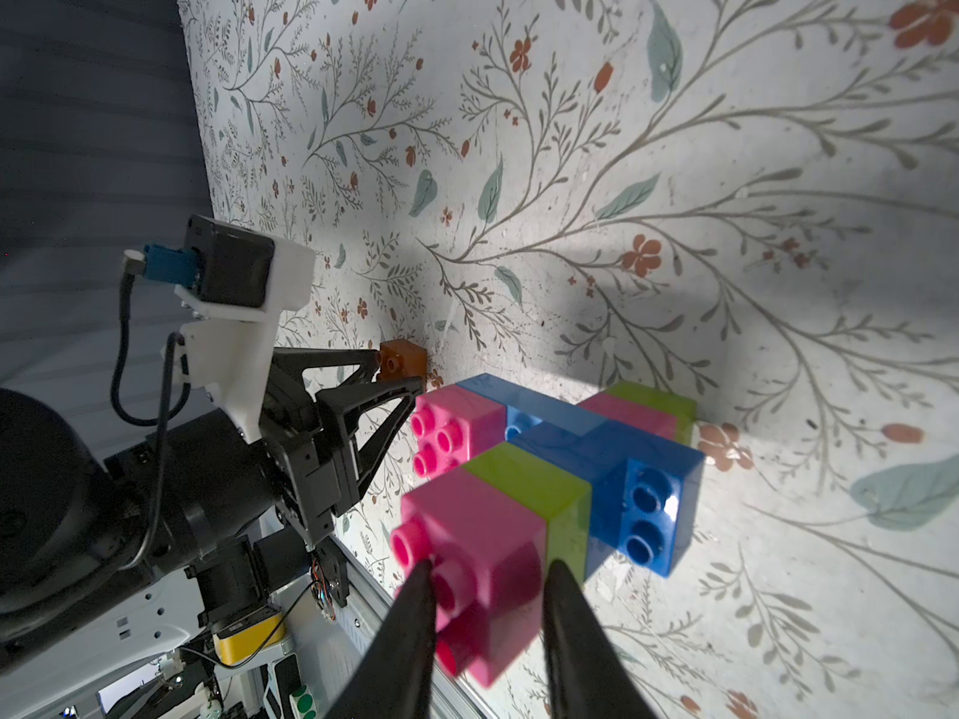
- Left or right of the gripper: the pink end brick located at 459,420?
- It's left for the pink end brick located at 459,420.
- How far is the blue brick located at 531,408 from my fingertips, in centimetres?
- 6.3 cm, roughly.
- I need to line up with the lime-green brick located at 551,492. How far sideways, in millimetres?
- For the lime-green brick located at 551,492: 13 mm to the right.
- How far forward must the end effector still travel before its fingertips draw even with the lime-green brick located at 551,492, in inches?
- Estimated 0.5 in.
